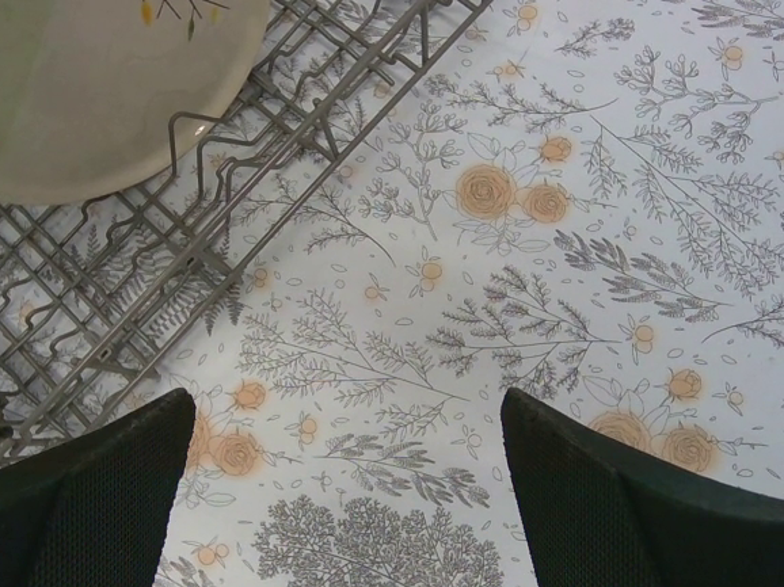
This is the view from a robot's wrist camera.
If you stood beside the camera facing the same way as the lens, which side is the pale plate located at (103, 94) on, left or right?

left

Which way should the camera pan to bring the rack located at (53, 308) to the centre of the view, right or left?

left

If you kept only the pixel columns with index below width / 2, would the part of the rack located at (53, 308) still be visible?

yes

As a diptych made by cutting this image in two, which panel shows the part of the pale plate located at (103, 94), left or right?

left

